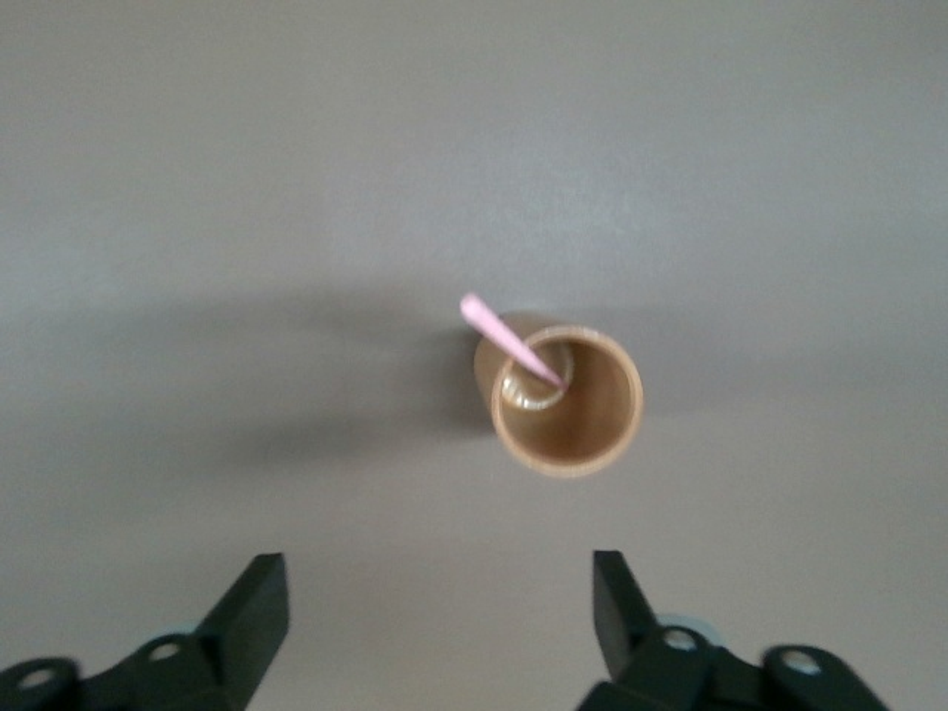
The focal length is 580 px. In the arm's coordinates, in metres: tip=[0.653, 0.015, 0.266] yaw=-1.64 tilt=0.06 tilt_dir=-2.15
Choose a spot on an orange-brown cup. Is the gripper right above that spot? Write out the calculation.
Orange-brown cup: at (571, 433)
Where the gripper would land: (442, 388)
Error right in the picture ≈ 0.084 m
Error up in the picture ≈ -0.021 m
Picture right, in the arm's axes = (cos(yaw), sin(yaw)) = (cos(-1.64), sin(-1.64)) = (-0.069, -0.998)
Picture up, in the arm's axes = (-sin(yaw), cos(yaw)) = (0.998, -0.069)
Move = error right × picture right + error up × picture up = 0.084 × (-0.069, -0.998) + (-0.021) × (0.998, -0.069) = (-0.027, -0.082) m
New position = tip + move = (0.653, 0.015) + (-0.027, -0.082) = (0.626, -0.067) m
Length of the move = √((-0.027)² + (-0.082)²) = 0.086 m
Lined up (within 0.02 m)? 0.086 ≥ 0.02, so no
